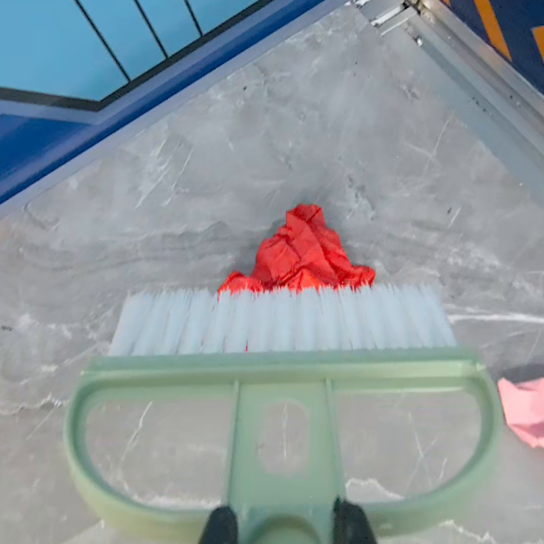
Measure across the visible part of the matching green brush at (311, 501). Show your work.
Physical span ≈ 7.2 cm
Endpoints: (86, 501), (464, 501)
Span in the image = 464 − 86 = 378 px
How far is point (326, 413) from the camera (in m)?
0.103
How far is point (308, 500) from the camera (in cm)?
8.7
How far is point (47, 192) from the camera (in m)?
0.444
